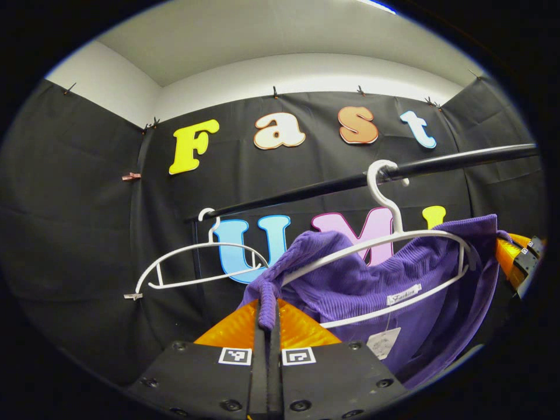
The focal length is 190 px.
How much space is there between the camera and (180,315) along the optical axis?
715 millimetres

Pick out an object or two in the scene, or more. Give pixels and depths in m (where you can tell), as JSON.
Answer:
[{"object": "black rail", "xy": [448, 163]}, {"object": "white hanger", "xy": [395, 234]}, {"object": "white wall", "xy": [303, 73], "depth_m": 0.936}, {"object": "paper tag", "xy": [382, 343]}, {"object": "black cloth wall", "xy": [69, 221]}, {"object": "purple sweater", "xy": [360, 286], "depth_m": 0.166}]

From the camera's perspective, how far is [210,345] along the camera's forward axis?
0.07 meters

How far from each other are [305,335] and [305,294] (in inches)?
3.19

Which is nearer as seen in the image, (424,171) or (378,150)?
(424,171)

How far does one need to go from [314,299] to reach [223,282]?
66.5 cm

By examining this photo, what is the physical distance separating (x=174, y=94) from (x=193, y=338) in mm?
1975

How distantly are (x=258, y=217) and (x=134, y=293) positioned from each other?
2.717 feet

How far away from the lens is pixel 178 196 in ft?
2.60

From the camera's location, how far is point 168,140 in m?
0.85

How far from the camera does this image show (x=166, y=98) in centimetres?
108.7

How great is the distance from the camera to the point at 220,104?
2.813 feet

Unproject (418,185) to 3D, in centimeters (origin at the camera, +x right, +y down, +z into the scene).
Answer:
(62.7, -12.4, 66.5)

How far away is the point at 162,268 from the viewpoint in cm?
75.3

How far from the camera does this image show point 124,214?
73.6cm

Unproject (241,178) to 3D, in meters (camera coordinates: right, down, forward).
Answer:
(-0.161, -0.151, 0.770)

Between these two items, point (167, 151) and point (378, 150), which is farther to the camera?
point (167, 151)

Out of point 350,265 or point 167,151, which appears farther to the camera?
point 167,151
